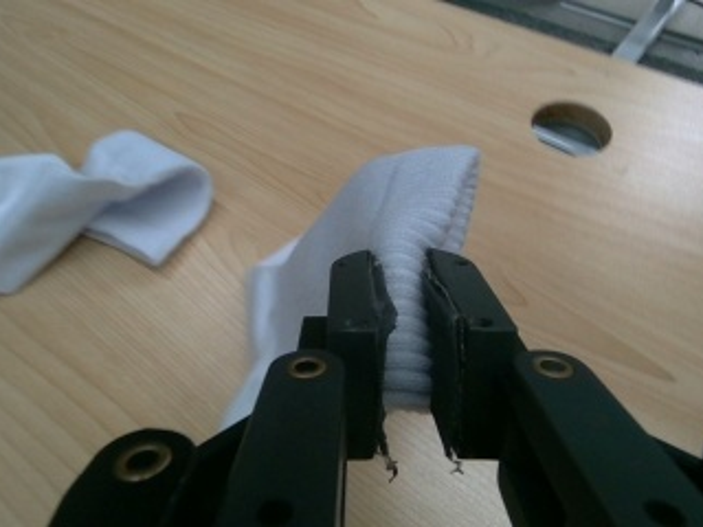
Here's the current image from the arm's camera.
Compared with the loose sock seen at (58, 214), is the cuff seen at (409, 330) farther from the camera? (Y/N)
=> N
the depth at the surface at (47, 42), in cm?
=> ~37.3 centimeters
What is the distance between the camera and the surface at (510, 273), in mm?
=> ~247 millimeters
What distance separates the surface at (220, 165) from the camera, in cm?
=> ~29.6 centimeters
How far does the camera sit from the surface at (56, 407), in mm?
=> ~221 millimeters
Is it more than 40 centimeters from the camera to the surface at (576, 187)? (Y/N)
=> N
